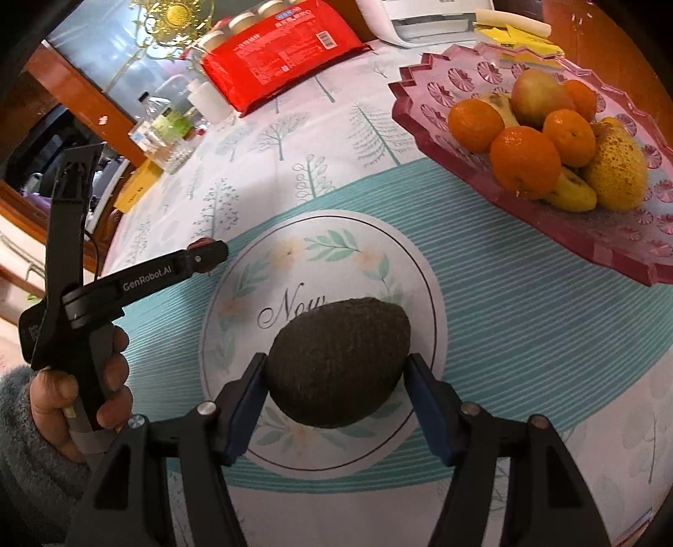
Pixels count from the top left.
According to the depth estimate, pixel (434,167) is 18.7 centimeters from the camera.
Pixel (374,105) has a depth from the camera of 25.3 centimeters.
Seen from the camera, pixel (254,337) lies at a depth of 19.0 centimeters.
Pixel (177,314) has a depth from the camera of 24.2 centimeters.
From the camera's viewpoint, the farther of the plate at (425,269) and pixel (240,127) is pixel (240,127).
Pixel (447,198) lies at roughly 17.3 centimeters from the camera.
